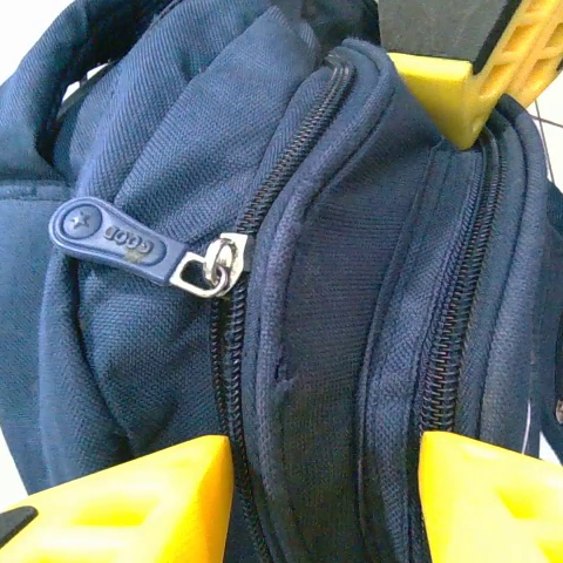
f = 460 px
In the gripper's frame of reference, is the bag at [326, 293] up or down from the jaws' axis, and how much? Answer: up by 1.0 in
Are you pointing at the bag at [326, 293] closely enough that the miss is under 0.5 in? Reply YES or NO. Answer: NO
